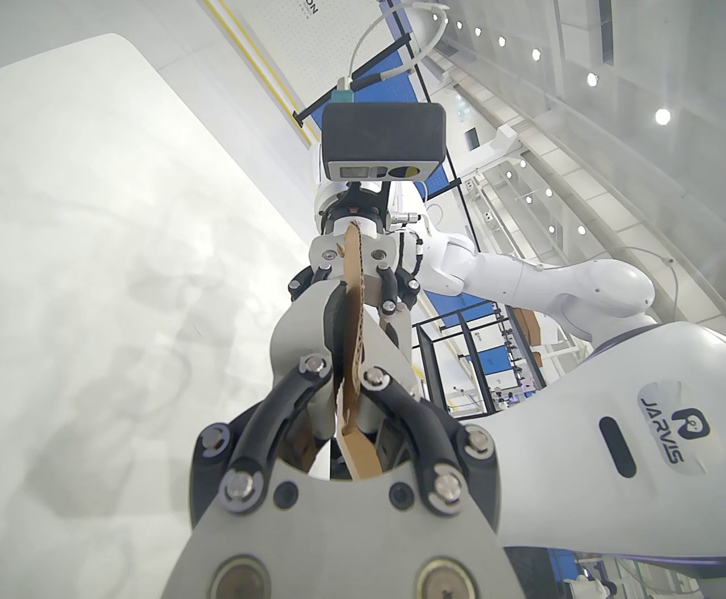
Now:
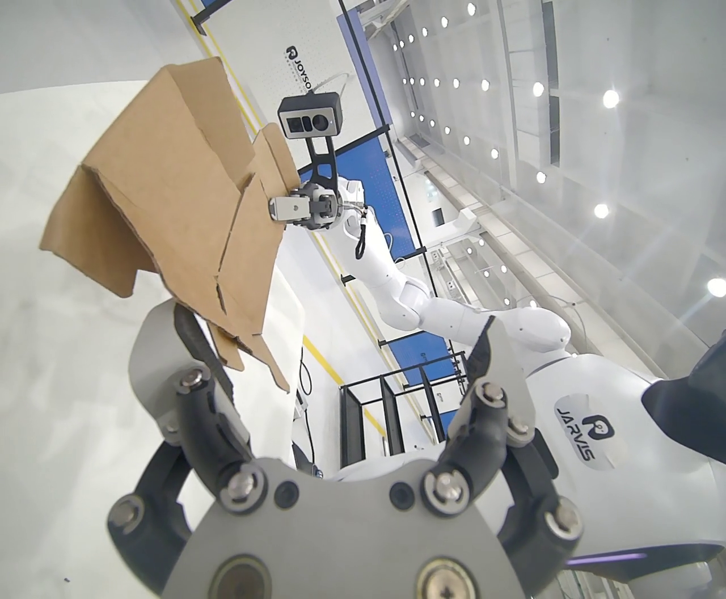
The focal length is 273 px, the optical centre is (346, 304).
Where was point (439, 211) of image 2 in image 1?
[473, 131]
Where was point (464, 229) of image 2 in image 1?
[503, 150]
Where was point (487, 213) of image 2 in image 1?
[529, 128]
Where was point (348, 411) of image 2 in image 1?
hidden
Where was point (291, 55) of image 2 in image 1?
out of view
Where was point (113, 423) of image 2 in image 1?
[134, 469]
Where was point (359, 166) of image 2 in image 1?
[377, 91]
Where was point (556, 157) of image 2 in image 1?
[609, 54]
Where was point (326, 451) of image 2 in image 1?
hidden
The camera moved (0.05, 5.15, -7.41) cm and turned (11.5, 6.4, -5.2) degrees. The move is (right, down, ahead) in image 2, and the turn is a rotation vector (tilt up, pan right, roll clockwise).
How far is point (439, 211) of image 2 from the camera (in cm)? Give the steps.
In image 1: (473, 131)
Lens distortion: small
With the camera's turn undone = (473, 131) rotated by (-11.5, -6.4, 5.2) degrees = (439, 214)
Parallax in y = 214 - 211 = 3 px, too small to triangulate
Depth by eye ≈ 589.4 cm
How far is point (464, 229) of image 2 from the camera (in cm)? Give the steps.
In image 1: (503, 150)
Lens distortion: small
With the camera's turn undone = (503, 150) rotated by (-11.5, -6.4, 5.2) degrees = (464, 233)
Parallax in y = 233 - 229 = 4 px, too small to triangulate
Depth by eye ≈ 572.2 cm
